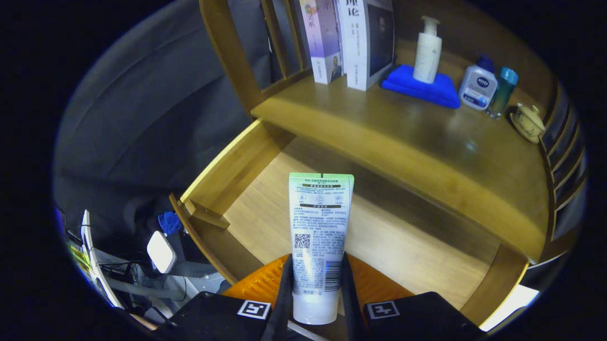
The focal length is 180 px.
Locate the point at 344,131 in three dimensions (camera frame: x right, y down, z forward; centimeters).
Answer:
(4.9, -5.6, 21.5)

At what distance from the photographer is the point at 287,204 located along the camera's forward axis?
11.87 inches

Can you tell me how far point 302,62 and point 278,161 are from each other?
9.16 inches

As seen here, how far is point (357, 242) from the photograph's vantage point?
243mm

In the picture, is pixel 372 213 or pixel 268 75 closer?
pixel 372 213

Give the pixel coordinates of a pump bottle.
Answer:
(427, 52)

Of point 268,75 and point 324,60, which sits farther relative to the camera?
point 268,75

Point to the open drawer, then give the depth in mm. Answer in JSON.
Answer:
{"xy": [249, 200], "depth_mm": 320}

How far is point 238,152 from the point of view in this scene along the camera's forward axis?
0.919 feet

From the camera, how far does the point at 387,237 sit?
0.772ft

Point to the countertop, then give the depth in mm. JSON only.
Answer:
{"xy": [406, 137], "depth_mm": 190}

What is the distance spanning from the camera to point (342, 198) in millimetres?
110

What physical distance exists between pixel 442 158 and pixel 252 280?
0.735 ft

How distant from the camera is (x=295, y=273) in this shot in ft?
0.369

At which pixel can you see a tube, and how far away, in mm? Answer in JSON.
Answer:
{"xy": [319, 238], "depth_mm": 111}

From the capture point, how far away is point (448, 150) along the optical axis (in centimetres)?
16.7

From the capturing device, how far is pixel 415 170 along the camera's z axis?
0.163 meters

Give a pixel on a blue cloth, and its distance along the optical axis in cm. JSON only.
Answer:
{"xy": [424, 90], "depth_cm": 21.8}

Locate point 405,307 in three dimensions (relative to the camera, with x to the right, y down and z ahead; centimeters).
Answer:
(4.3, 6.8, 4.8)

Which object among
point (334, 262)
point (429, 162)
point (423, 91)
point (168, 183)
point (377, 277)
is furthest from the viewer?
point (168, 183)

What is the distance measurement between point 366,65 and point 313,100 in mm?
106

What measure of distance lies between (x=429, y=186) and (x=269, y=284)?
169 mm
